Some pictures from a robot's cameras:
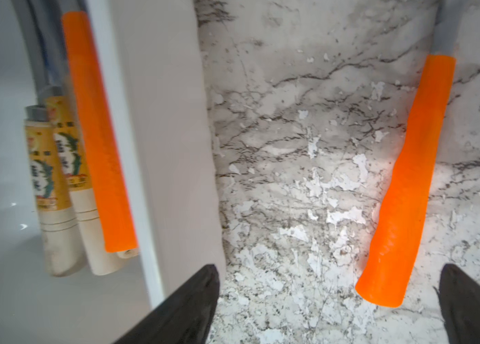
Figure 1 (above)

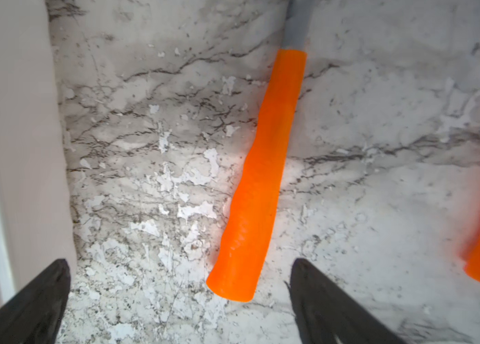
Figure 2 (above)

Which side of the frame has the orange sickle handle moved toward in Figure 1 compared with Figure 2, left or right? right
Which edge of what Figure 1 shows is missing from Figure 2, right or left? left
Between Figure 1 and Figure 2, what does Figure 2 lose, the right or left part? left
